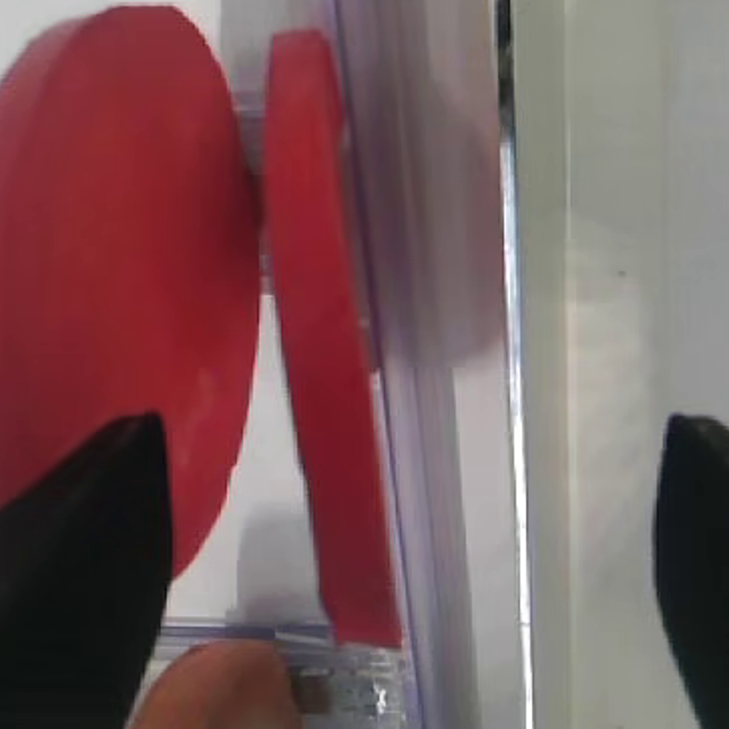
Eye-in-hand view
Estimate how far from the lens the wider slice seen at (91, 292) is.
11.2 centimeters
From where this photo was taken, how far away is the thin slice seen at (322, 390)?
10.5 centimeters
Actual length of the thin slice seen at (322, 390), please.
7.7 centimeters
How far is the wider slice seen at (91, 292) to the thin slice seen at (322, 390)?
2.9 centimeters
